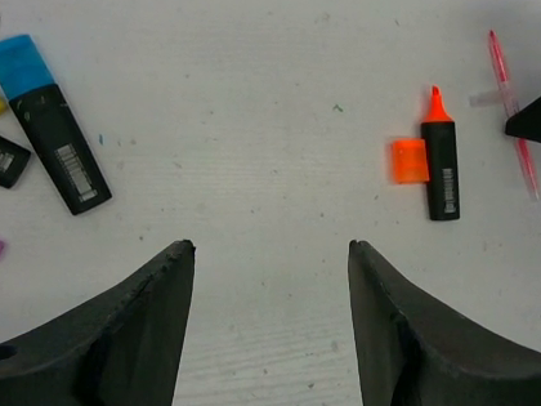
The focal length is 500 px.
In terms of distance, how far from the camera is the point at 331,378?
0.337m

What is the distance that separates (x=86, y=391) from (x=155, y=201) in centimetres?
24.6

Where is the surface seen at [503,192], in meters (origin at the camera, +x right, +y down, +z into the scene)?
(0.186, -0.008, 0.389)

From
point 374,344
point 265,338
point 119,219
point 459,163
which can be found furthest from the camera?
point 459,163

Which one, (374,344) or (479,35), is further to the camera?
(479,35)

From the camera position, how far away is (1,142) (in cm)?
28.0

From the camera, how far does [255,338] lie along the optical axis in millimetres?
325

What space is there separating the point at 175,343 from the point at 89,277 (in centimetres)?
19.3

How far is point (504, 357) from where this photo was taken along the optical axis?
6.8 centimetres

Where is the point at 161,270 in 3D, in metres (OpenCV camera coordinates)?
(-0.025, 0.015, 0.118)

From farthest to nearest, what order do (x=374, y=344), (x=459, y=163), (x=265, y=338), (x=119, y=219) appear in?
1. (x=459, y=163)
2. (x=265, y=338)
3. (x=119, y=219)
4. (x=374, y=344)

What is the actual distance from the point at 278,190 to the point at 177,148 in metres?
0.071

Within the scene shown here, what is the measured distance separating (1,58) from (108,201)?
0.319ft

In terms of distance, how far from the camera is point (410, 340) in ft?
0.258

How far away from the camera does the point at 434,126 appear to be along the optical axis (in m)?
0.356

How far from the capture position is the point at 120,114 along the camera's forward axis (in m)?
0.309

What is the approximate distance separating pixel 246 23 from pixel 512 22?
0.772ft

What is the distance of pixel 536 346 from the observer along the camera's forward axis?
0.388 metres

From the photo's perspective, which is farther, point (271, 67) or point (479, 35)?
point (479, 35)

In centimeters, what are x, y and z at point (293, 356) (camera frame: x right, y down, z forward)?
(1.5, 9.8, 33.1)

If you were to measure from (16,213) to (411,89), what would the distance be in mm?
277

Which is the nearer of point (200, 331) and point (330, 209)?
point (200, 331)

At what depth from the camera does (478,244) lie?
379mm
